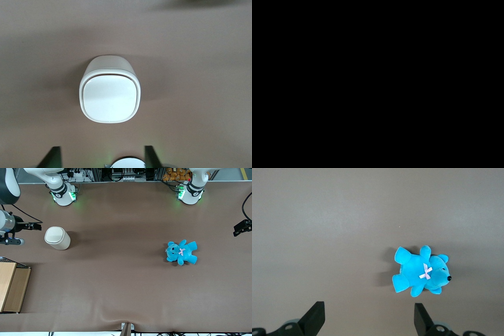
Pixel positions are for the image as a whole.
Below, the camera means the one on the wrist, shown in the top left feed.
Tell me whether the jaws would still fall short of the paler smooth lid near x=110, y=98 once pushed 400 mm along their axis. no
